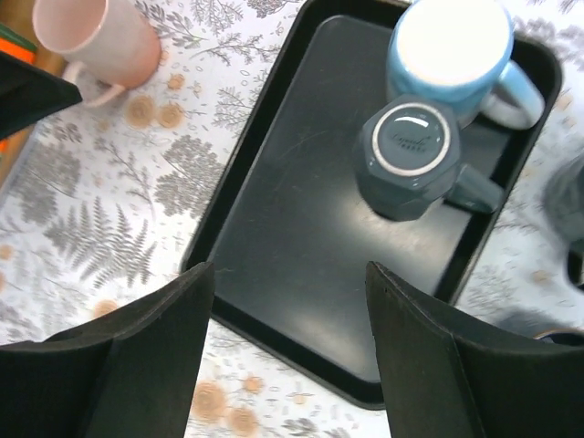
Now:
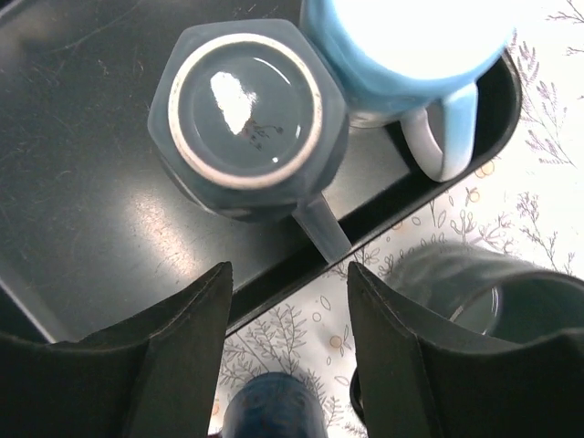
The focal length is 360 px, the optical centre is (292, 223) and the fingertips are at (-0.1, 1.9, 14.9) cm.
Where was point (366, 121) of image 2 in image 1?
[462, 122]
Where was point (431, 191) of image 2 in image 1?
[530, 138]
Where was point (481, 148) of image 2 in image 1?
[546, 93]
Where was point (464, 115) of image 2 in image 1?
[517, 80]
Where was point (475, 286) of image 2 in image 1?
out of view
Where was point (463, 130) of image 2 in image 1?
[523, 88]
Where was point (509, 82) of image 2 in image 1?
[535, 48]
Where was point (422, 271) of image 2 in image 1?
[569, 188]
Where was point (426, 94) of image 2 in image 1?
[486, 83]
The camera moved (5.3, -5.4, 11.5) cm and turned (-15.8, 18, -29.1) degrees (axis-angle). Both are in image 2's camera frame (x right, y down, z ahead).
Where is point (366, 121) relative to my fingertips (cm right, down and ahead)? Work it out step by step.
Same point in image 1: (462, 122)
Lens distortion: small
Without the rotation = (462, 122) rotated by (15.8, -18, 29.1) degrees = (400, 96)
Shift in x = 400 − 366 = 34 px
Pixels from centre = 400 − 292 = 108 px
Depth = (focal length × move right − pixels from centre × move ahead) / shift = (360 × 5.3 − 108 × 11.5) / 34 = (1908 − 1242) / 34 = 666 / 34 = 19.6 cm
Right of the camera = (x − centre x) × depth / focal length = (366 − 292) × 19.6 / 360 = 4.0 cm
Down from the camera = (y − centre y) × depth / focal length = (121 − 223) × 19.6 / 360 = -5.6 cm
Offset = (right, down, depth) − fingertips = (4.0, -5.6, 19.6) − (-0.1, 1.9, 14.9) = (4.1, -7.5, 4.7) cm
Between the fingers? no
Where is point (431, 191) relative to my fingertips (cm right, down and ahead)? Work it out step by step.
Same point in image 1: (530, 138)
Lens distortion: small
Without the rotation = (530, 138) rotated by (15.8, -18, 29.1) degrees = (436, 143)
Shift in y = 143 − 191 = -48 px
Pixels from centre = 143 − 223 = -80 px
Depth = (focal length × move down − pixels from centre × move ahead) / shift = (360 × (-5.4) − (-80) × 11.5) / (-48) = (-1944 − (-920)) / (-48) = -1024 / (-48) = 21.3 cm
Right of the camera = (x − centre x) × depth / focal length = (431 − 292) × 21.3 / 360 = 8.2 cm
Down from the camera = (y − centre y) × depth / focal length = (191 − 223) × 21.3 / 360 = -1.9 cm
Offset = (right, down, depth) − fingertips = (8.2, -1.9, 21.3) − (-0.1, 1.9, 14.9) = (8.3, -3.8, 6.4) cm
Between the fingers? no
